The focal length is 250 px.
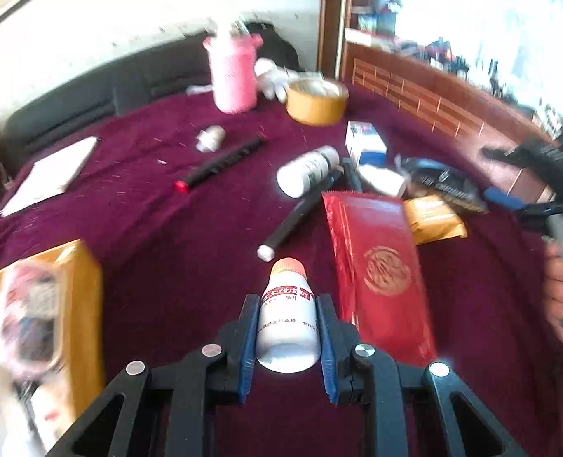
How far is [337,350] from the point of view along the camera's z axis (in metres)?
0.078

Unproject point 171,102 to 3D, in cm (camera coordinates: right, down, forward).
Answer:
(-25.3, -29.3, 49.5)

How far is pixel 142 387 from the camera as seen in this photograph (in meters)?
0.055

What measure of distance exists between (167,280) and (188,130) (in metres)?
0.288

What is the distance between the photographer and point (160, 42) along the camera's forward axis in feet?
3.593

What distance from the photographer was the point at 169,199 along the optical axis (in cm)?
27.5

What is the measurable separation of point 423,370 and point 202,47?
5.096 feet

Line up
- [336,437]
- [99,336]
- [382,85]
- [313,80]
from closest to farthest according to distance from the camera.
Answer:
[336,437], [99,336], [313,80], [382,85]

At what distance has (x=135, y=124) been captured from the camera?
0.431 meters

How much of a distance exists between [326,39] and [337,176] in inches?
62.77

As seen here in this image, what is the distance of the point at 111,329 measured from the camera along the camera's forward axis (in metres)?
0.170

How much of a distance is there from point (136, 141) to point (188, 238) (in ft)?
0.895

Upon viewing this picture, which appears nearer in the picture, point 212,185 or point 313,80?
point 212,185

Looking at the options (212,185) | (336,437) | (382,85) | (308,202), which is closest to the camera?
(336,437)

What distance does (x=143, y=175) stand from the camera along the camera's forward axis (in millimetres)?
310

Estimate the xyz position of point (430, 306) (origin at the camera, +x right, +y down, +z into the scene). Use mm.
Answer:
(130, 67, 186)

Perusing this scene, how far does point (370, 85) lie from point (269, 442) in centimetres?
136.8

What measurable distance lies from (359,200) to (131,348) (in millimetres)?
232

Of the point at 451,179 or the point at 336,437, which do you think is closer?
the point at 336,437

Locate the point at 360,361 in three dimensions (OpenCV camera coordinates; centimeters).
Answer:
(2.5, 4.2, 7.0)

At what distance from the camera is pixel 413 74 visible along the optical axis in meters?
0.802

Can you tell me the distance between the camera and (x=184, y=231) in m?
0.243

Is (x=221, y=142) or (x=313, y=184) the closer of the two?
(x=313, y=184)
